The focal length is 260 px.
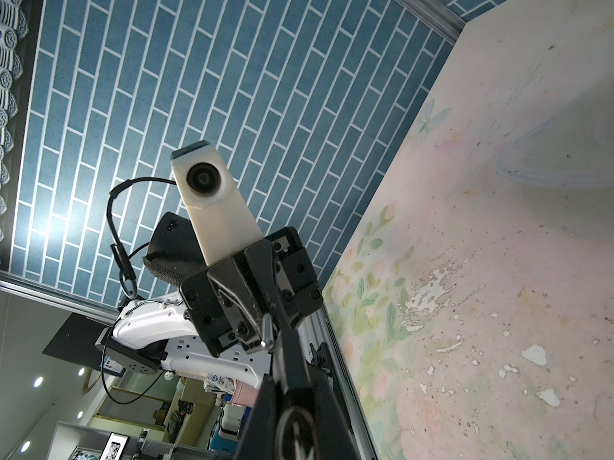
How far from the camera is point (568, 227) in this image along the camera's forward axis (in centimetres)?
28.8

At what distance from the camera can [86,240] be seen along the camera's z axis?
670mm

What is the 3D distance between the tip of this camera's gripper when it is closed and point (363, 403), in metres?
0.43

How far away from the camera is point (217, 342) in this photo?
0.18 meters

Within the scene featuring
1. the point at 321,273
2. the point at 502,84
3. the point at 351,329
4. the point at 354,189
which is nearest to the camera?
the point at 502,84

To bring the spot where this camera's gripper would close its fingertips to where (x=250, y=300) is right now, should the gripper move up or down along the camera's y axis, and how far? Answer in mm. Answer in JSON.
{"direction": "up", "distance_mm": 19}

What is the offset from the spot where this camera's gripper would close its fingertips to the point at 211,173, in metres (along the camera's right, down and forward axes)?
(-0.053, -0.086, 0.066)

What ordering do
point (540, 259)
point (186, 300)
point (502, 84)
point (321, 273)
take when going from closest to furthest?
point (186, 300) → point (540, 259) → point (502, 84) → point (321, 273)

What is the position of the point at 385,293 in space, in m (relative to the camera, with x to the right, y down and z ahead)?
(0.151, 0.117, 0.507)

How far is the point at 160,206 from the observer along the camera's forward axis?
67.5 centimetres

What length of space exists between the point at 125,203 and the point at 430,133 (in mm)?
756

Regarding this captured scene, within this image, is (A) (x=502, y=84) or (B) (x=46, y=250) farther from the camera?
(B) (x=46, y=250)

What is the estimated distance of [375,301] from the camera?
20.71 inches

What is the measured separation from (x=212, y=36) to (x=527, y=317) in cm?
73.1

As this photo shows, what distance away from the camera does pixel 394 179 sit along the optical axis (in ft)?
2.10

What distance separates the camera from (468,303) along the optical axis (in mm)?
351

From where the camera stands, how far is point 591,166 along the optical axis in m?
0.29

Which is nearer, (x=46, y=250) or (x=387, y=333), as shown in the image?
(x=387, y=333)

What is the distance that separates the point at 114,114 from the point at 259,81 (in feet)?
1.14

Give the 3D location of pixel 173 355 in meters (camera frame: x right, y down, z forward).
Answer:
(-0.224, 0.197, 0.413)

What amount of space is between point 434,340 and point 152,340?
1.325ft

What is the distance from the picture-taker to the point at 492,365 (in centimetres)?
29.7

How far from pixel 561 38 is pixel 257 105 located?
1.757 feet

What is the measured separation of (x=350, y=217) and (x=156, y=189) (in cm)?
53.8

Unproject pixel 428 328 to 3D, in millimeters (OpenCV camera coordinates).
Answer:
(178, 137, 392)

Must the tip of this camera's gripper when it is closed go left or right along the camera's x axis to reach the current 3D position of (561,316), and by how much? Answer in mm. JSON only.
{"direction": "right", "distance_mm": 251}

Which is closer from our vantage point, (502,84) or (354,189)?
(502,84)
